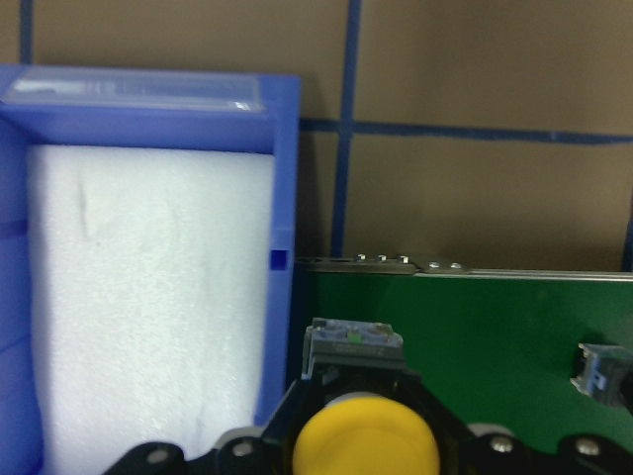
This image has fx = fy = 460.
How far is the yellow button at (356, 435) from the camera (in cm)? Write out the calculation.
True size ≈ 3.5 cm
Opposite edges: (299, 435), (432, 435)
Apparent size = 432 - 299 = 133 px
Depth = focal length · true size / apparent size = 460 · 3.5 / 133 = 12.1 cm
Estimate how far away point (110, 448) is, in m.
0.37
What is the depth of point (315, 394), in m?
0.14
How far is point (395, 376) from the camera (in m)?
0.15
